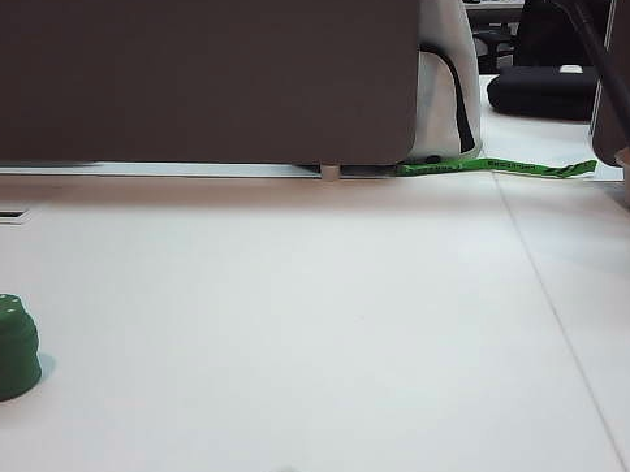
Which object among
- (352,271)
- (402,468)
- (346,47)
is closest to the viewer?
(402,468)

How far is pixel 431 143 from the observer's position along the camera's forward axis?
0.75 metres

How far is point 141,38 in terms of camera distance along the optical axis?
2.225 ft

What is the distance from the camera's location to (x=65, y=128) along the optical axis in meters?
0.73

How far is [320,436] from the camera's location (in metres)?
0.33

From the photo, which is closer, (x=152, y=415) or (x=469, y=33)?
(x=152, y=415)

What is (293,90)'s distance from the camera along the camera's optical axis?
0.69 meters

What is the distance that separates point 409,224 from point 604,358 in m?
0.25

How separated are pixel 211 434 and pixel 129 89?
49.0 centimetres

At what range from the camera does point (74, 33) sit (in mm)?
684

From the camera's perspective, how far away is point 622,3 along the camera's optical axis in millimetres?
620

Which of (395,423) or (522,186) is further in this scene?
(522,186)

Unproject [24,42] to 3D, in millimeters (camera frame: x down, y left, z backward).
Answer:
(-219, 329, -694)

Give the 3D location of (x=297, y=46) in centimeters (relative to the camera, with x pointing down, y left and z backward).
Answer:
(-21.0, 1.9, -66.4)

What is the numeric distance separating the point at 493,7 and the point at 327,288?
3.57 m

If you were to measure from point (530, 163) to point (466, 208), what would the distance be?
16.1 centimetres

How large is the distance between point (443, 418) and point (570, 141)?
0.65 meters

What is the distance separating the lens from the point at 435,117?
0.74 metres

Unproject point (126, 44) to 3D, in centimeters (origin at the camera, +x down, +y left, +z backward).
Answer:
(-21.4, 21.0, -68.3)

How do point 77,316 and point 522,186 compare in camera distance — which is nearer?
point 77,316

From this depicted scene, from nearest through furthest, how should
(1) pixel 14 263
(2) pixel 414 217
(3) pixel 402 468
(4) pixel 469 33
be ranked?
(3) pixel 402 468
(1) pixel 14 263
(2) pixel 414 217
(4) pixel 469 33

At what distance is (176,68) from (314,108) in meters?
0.16

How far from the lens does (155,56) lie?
26.98 inches
